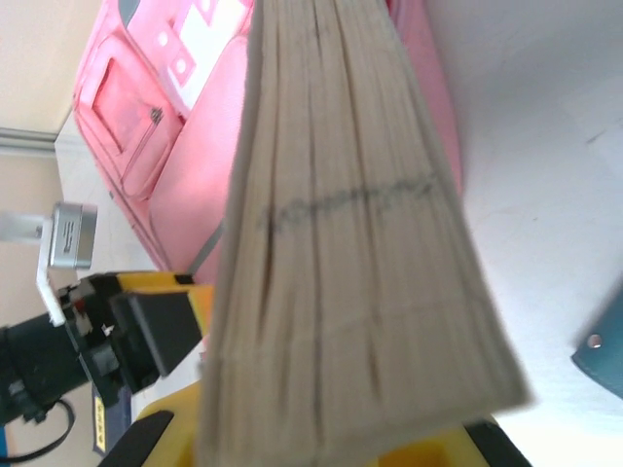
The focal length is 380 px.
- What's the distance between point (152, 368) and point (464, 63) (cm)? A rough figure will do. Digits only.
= 27
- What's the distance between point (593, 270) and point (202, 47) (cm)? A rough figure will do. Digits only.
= 30
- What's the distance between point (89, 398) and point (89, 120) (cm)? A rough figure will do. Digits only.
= 54
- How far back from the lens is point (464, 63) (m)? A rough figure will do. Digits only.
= 0.22
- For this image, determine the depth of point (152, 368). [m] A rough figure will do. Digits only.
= 0.26
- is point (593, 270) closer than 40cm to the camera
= yes
